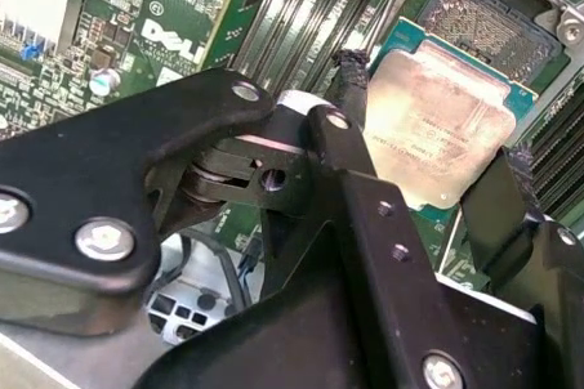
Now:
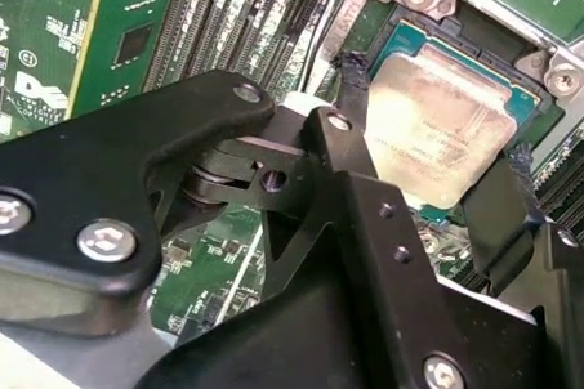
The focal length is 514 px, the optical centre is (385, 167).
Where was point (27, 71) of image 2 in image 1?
[154, 19]
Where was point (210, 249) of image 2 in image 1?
hidden
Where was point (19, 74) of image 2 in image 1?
[147, 21]
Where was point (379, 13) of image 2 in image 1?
out of view
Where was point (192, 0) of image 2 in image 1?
out of view
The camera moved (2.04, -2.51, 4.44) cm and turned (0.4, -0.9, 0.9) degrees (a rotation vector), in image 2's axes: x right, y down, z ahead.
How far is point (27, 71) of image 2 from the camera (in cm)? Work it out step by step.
In image 1: (154, 19)
Lens distortion: too large to triangulate
Depth by eye ~ 15.0 cm
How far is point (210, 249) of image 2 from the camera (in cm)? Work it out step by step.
In image 1: hidden, so can't triangulate
Depth by eye ~ 18.8 cm
